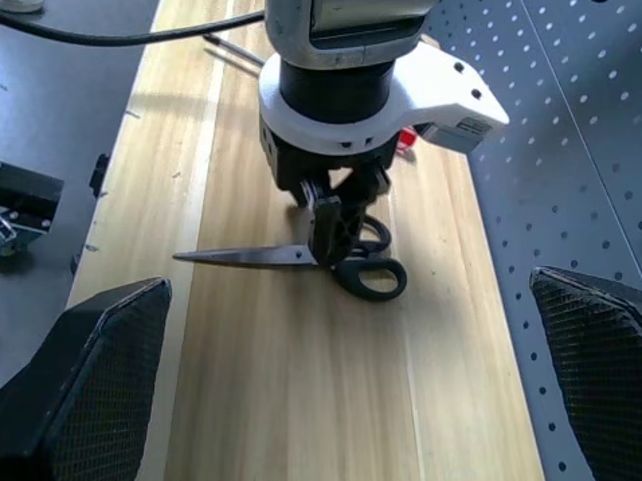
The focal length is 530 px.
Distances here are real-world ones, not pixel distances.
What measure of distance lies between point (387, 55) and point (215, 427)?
0.565 feet

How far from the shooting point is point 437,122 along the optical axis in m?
0.250

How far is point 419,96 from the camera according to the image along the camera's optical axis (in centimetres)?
23.7

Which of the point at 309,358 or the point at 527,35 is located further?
the point at 527,35

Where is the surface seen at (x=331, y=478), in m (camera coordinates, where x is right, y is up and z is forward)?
(0.005, -0.114, 0.248)

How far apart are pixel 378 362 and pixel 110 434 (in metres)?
0.245

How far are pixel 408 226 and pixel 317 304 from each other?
0.377 feet

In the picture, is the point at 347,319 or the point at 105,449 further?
the point at 347,319

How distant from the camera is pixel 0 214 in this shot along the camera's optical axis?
814 millimetres

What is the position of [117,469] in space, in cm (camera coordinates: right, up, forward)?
(-2.9, -3.3, 7.3)

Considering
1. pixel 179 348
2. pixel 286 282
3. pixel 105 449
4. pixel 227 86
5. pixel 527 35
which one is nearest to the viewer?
pixel 105 449

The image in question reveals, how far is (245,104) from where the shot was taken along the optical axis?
366 millimetres

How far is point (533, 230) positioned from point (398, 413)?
7.35 inches

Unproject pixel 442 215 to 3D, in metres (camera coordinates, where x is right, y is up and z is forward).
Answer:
(0.094, 0.019, 0.416)

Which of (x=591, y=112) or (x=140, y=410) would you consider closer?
(x=140, y=410)

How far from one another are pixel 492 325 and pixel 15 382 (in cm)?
35.7

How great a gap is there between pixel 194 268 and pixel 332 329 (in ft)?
0.279

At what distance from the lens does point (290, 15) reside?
17.7cm

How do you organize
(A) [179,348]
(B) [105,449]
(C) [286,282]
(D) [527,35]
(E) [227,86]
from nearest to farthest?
(B) [105,449] → (A) [179,348] → (C) [286,282] → (E) [227,86] → (D) [527,35]

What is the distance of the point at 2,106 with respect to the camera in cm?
98.3

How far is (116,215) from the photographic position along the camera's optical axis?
0.882 feet

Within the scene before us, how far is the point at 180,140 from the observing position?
0.319 meters

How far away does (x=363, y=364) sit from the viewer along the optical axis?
0.975ft
